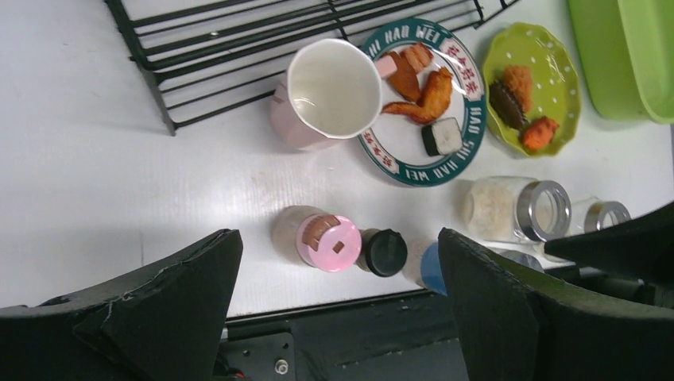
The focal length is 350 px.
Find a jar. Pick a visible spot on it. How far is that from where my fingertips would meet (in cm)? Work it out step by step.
Where the fingertips would meet: pixel (337, 236), depth ≈ 14.9 cm
Jar: pixel (516, 206), depth ≈ 37.6 cm
Ahead = object depth - fingertip depth = 37.6 - 14.9 = 22.7 cm
Right of the fingertips ≈ 19.3 cm
Down from the fingertips ≈ -0.4 cm
Straight-line distance = √(ahead² + right² + down²) = √(22.7² + 19.3² + (-0.4)²) = 29.8 cm
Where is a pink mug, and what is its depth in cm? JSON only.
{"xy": [326, 101], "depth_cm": 35.4}
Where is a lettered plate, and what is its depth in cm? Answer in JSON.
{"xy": [392, 142], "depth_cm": 41.7}
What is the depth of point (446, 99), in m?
0.418
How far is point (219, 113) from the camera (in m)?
0.350
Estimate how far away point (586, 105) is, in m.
0.563
